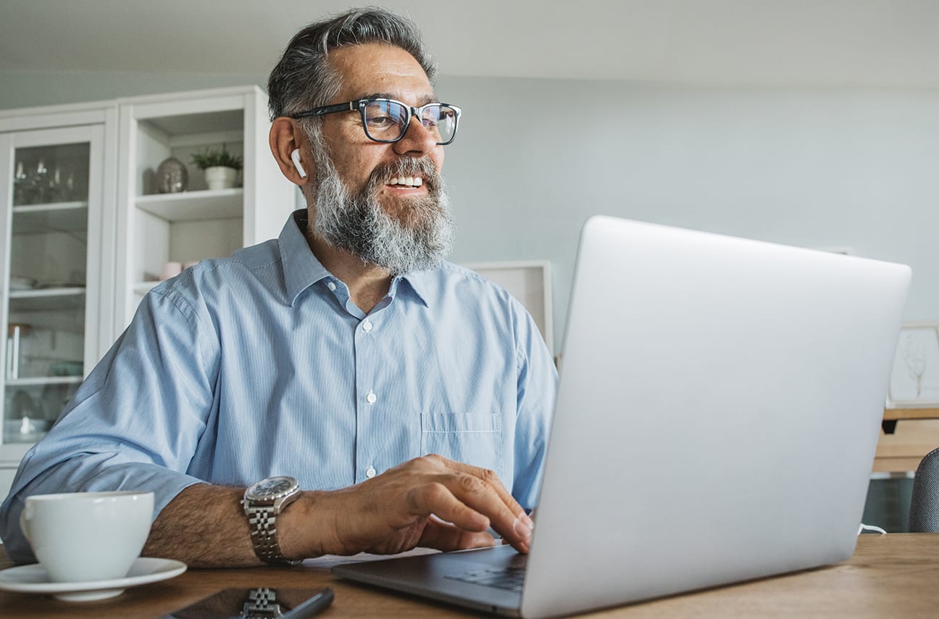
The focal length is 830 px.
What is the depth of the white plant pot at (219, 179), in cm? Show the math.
Endpoints: (204, 177), (237, 177)
Physical size ≈ 12.6 cm
Size in the image = 237 - 204 = 33 px
Depth = focal length × physical size / size in the image = 830 × 12.6 / 33 = 316.9 cm
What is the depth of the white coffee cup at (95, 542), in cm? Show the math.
Endpoints: (20, 523), (152, 523)
Physical size ≈ 10.0 cm
Size in the image = 152 - 20 = 132 px
Depth = focal length × physical size / size in the image = 830 × 10.0 / 132 = 62.9 cm
